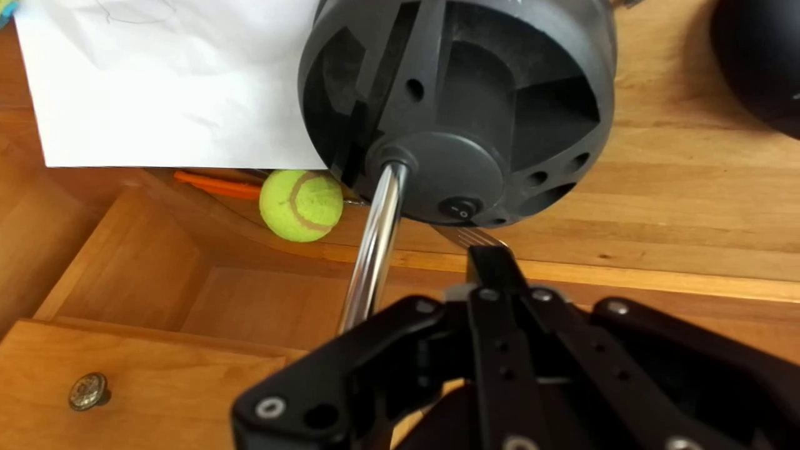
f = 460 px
Input: Not the length, the width: how wide is the tennis ball? Report lengths in centimeters. Roughly is fine.
Output: My estimate is 6cm.
Input: Which of these two is further from the camera: the chrome stem, the small black rocker button?
Output: Farther: the small black rocker button
